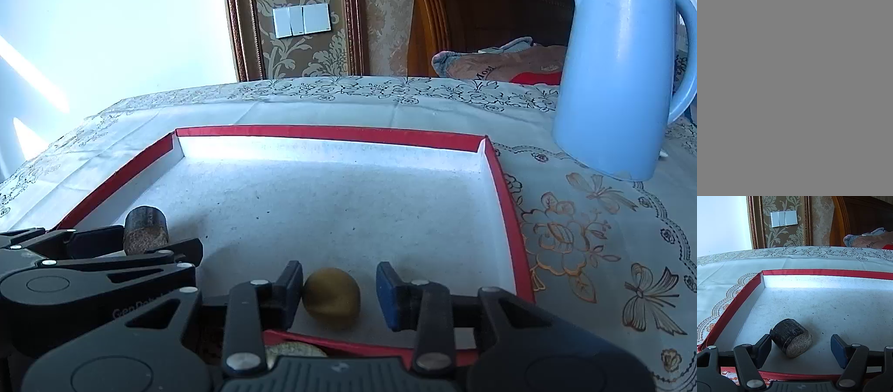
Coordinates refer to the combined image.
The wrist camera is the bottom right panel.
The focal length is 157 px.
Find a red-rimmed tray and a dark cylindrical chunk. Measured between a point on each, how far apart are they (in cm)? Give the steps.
Red-rimmed tray: at (840, 273), depth ≈ 26.9 cm
Dark cylindrical chunk: at (791, 339), depth ≈ 14.3 cm
Offset in the image plane ≈ 11.4 cm
Depth offset = 26.9 − 14.3 = 12.6 cm
Total distance = √(offset in the image plane² + depth offset²) = √(11.4² + 12.6²) = 17.0 cm
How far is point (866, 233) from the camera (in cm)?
119.8
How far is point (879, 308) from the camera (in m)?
0.223
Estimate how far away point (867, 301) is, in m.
0.238
